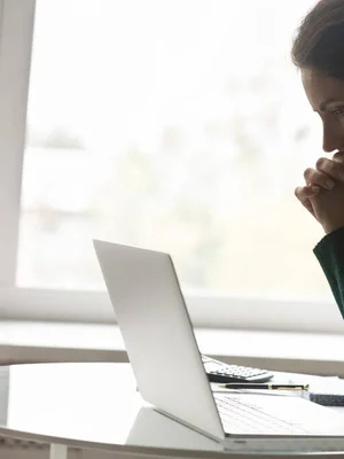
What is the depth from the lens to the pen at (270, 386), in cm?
317.2
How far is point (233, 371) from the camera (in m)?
3.21
